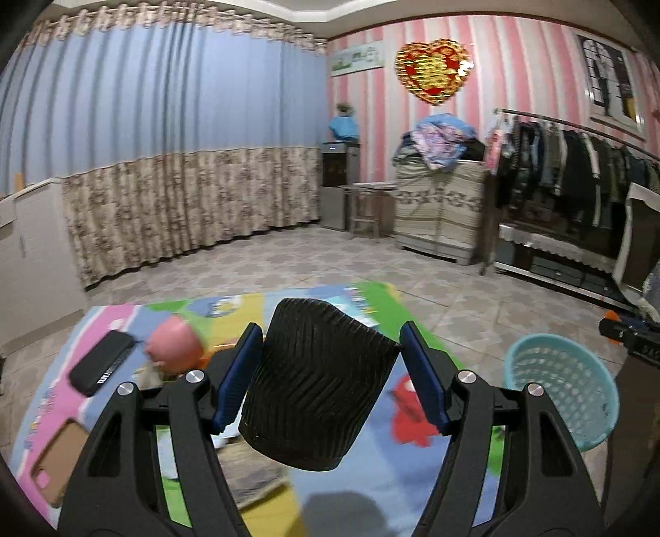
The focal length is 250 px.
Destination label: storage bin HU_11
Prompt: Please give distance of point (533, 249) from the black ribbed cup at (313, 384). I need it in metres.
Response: 2.16 meters

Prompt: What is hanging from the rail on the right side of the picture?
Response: Assorted clothes

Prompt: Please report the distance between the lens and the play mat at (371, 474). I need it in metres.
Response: 0.18 meters

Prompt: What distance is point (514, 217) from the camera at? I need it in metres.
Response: 1.49 meters

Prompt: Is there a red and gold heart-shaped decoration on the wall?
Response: Yes, a red and gold heart-shaped decoration is on the wall.

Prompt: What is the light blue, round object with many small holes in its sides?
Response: It is a plastic basket.

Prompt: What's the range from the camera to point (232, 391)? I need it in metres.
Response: 0.07 meters

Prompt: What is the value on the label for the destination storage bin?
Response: The value on the label is HU_11.

